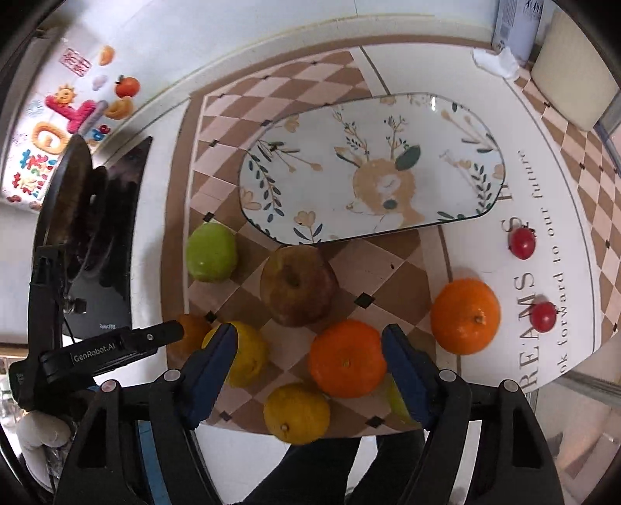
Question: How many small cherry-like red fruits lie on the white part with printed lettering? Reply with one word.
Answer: Two

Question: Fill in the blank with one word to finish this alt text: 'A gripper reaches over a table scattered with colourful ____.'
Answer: Fruit

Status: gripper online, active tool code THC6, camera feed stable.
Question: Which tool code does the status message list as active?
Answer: THC6

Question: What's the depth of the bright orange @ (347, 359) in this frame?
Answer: 16.0 cm

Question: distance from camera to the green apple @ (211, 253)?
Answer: 21.2 cm

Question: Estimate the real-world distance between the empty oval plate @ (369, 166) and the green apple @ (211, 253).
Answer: 17.5 cm

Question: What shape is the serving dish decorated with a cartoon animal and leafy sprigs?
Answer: A rounded oblong

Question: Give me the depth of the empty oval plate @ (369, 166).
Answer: 22.2 cm

